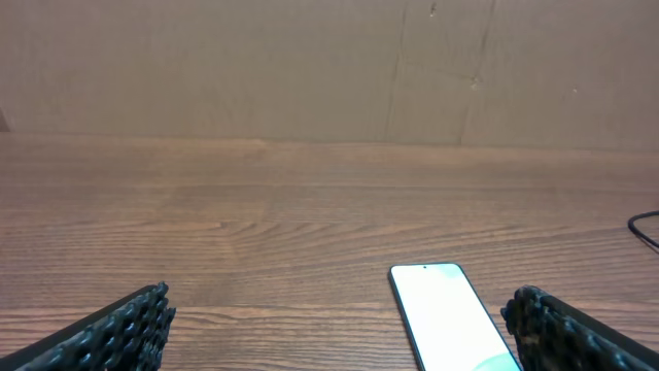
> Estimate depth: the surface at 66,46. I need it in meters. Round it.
The depth is 0.53 m.
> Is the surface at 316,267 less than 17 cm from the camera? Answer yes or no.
no
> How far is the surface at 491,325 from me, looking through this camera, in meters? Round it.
0.28 m or so.
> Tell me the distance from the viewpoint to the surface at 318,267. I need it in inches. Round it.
Around 13 in.
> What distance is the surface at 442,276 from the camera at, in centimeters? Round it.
Maybe 33 cm.
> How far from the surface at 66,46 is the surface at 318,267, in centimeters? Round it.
It comes to 54 cm.
